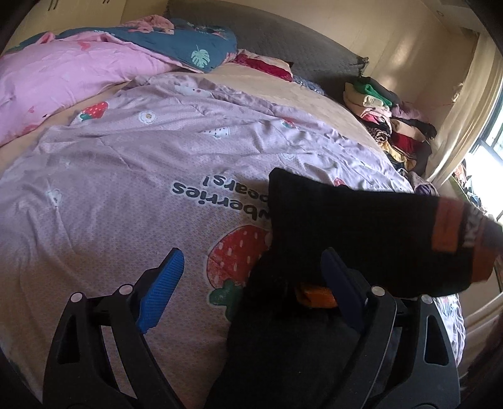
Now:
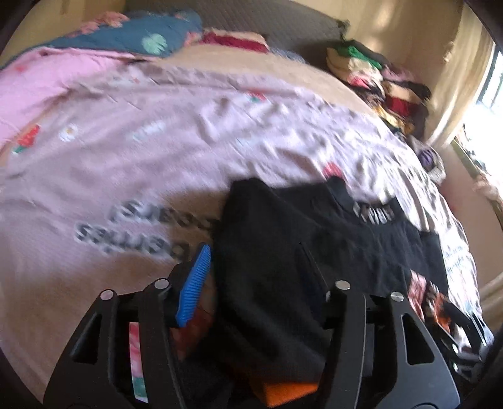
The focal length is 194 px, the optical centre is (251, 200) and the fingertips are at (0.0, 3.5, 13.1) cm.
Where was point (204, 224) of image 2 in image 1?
[263, 198]
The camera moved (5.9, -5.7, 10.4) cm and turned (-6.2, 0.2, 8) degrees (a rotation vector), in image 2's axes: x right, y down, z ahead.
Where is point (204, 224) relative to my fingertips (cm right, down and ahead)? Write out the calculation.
In image 1: (263, 198)
Lens distortion: small
Without the rotation = (263, 198) rotated by (6.2, -0.2, -8) degrees = (261, 175)
Disparity in x = 261 - 204 = 57 px
Pixels from centre = 261 - 251 = 10 px
Depth = (focal length · move right - pixels from centre · move ahead) / disparity = (194 · 5.9 - 10 · 10.4) / 57 = (1144.6 - 104) / 57 = 1040.6 / 57 = 18.3 cm
Right of the camera = (x - centre x) · depth / focal length = (204 - 251) · 18.3 / 194 = -4.4 cm
Down from the camera = (y - centre y) · depth / focal length = (224 - 200) · 18.3 / 194 = 2.3 cm
Offset = (right, down, depth) - fingertips = (-4.4, 2.3, 18.3) - (0.0, 3.5, 13.1) = (-4.4, -1.2, 5.2) cm
Between the fingers? no
